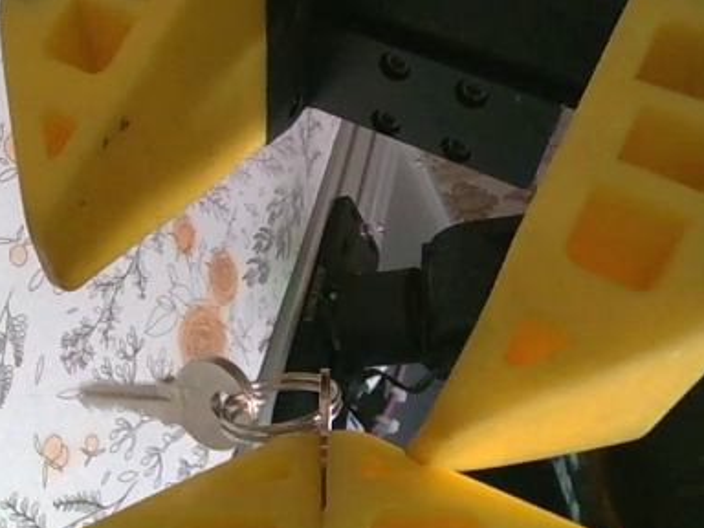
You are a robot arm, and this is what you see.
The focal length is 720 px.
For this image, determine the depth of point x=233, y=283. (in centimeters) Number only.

39.8

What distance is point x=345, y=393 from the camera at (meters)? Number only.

0.489

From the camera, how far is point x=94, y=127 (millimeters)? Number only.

85

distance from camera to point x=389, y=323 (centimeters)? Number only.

45.8

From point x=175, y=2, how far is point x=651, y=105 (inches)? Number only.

2.4

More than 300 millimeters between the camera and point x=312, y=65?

No.

